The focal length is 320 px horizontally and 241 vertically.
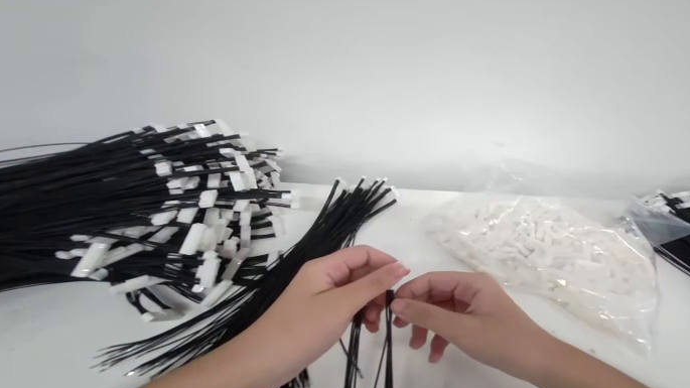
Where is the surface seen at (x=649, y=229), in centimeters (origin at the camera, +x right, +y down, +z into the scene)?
(37.7, 6.2, 31.7)

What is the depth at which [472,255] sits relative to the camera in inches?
13.57

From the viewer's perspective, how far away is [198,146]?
1.236 feet

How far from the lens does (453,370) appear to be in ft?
0.828

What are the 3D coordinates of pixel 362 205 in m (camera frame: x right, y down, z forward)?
(0.025, 0.021, 0.433)

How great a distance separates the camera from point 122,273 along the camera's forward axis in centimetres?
32.5

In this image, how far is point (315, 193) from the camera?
0.495 m

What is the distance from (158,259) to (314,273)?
0.166m

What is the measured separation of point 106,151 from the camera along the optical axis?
387 millimetres

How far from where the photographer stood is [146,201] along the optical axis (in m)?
0.323

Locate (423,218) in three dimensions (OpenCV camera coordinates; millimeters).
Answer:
(102, 44, 407)

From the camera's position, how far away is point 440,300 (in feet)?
0.813

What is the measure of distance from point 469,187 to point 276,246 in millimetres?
277

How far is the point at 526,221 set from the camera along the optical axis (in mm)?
390
